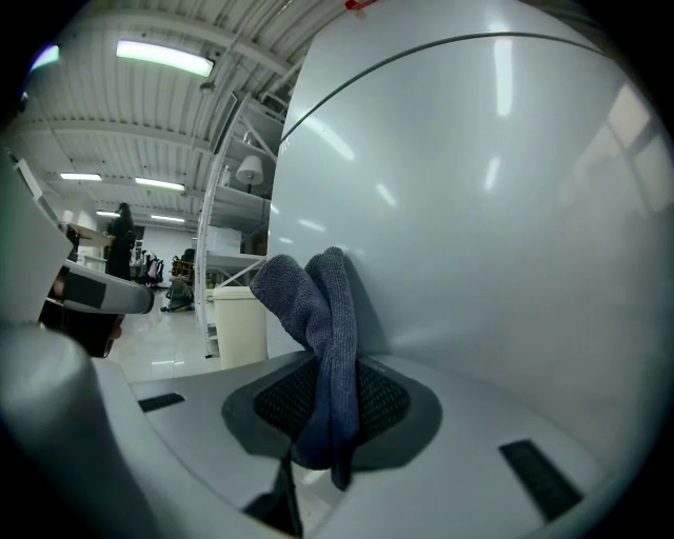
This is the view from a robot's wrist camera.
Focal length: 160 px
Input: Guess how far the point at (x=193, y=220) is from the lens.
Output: I'd estimate 453.4 cm.
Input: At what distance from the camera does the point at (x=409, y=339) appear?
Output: 9.3 cm, roughly.
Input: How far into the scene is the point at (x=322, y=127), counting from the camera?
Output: 15.2 cm from the camera.
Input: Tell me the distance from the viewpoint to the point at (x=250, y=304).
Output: Roughly 67.7 cm from the viewpoint.
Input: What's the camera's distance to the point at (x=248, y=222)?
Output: Roughly 139.0 cm.
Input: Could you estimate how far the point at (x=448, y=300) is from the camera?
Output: Approximately 7.9 cm.
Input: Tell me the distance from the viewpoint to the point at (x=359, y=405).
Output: Around 8.1 cm.
